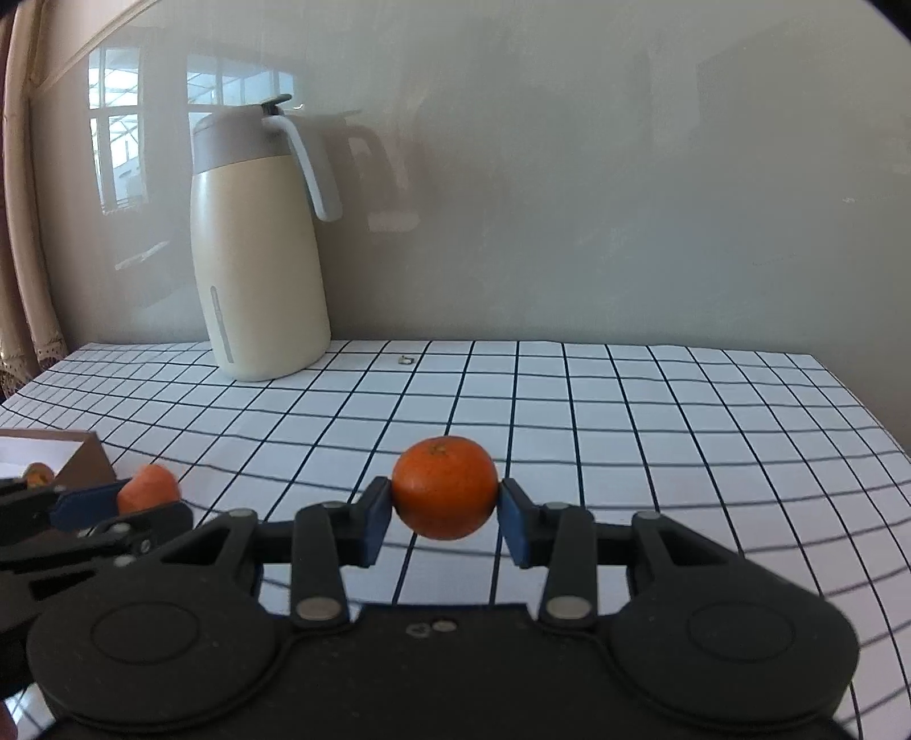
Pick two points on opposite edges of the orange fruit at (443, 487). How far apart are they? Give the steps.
Physical span ≈ 3.6 cm
Edge pixels: (442, 436), (446, 539)
Span in the image = sqrt((446 - 442)^2 + (539 - 436)^2) = 103 px
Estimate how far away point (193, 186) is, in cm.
33.6
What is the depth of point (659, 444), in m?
0.286
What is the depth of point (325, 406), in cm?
36.4
